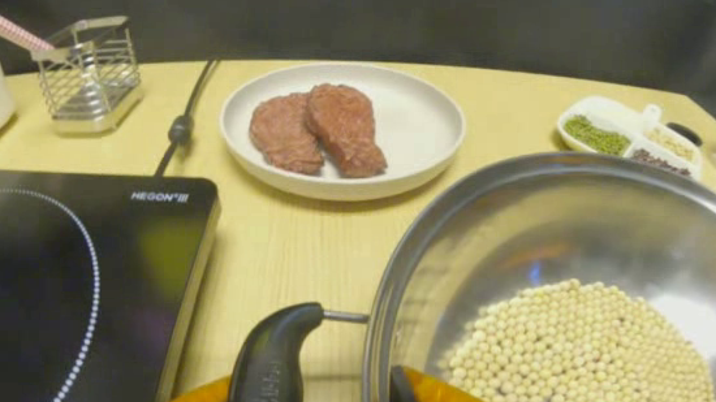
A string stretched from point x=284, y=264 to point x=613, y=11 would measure 64.8 centimetres.
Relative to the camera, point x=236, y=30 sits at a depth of 52.6 centimetres.
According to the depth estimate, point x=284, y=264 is 27.0 centimetres from the camera.
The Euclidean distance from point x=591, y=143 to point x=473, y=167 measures 14.2 centimetres.
